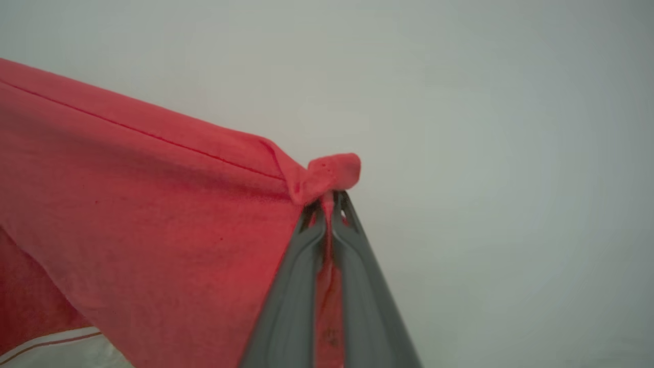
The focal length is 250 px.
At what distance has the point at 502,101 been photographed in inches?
9.19

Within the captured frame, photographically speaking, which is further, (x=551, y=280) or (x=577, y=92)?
(x=551, y=280)

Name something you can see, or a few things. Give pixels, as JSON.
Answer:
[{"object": "garment", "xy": [153, 214]}]

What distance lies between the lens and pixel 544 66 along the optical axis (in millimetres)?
220

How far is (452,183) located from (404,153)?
0.061m

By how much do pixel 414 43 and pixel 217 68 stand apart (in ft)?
0.663

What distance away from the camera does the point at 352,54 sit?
243mm

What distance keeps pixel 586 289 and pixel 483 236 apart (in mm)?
142

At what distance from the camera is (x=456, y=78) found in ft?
0.770

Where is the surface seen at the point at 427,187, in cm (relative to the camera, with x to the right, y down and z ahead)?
(10.9, 0.7, 26.7)

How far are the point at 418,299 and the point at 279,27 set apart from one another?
0.349 metres

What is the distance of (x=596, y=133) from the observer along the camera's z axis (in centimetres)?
22.7

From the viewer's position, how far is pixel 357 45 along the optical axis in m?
0.240

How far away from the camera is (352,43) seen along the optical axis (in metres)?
0.240

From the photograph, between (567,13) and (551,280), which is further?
(551,280)

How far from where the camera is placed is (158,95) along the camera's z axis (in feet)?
0.932

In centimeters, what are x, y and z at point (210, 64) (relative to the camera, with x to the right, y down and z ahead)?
(-12.3, -12.6, 26.5)
